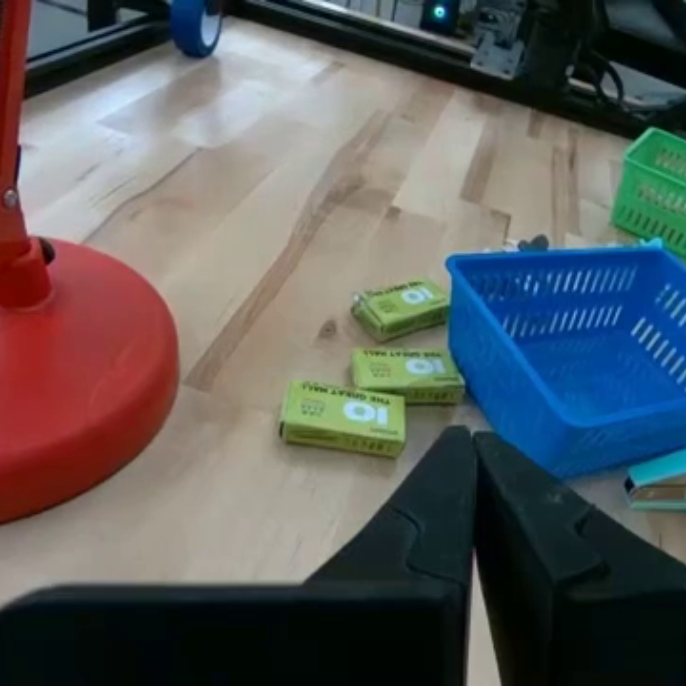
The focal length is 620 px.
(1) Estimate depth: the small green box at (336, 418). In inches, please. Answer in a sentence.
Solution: Measured from the camera, the small green box at (336, 418) is 11.7in away.
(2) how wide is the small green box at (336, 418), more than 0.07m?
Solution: No
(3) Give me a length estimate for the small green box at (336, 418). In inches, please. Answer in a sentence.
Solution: The real-world length of the small green box at (336, 418) comes to approximately 2.3in.
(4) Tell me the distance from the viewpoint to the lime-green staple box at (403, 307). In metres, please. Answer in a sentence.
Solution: The z-distance from the camera to the lime-green staple box at (403, 307) is 0.368m.
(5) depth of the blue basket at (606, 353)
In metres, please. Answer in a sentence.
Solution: From the viewpoint of this photo, the blue basket at (606, 353) is 0.401m away.
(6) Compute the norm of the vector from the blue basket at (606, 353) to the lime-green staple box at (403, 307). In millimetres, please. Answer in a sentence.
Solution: As the crow flies, the blue basket at (606, 353) to the lime-green staple box at (403, 307) is 139mm.
